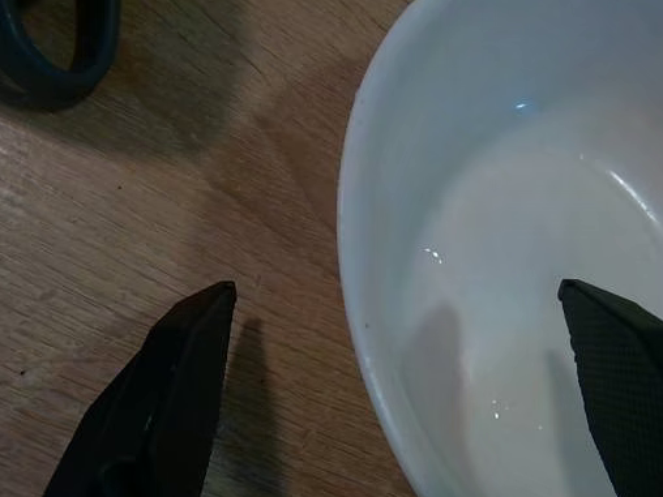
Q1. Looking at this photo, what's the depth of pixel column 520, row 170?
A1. 14.3 cm

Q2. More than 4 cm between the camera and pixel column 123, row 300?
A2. Yes

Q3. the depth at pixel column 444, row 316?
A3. 12.7 cm

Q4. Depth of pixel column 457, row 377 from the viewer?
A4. 12.4 cm

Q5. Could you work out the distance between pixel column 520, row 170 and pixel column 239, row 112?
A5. 7.7 cm

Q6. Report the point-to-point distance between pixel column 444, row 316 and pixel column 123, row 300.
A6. 7.3 cm

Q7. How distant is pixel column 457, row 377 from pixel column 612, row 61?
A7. 9.2 cm

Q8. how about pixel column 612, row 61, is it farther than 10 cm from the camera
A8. Yes

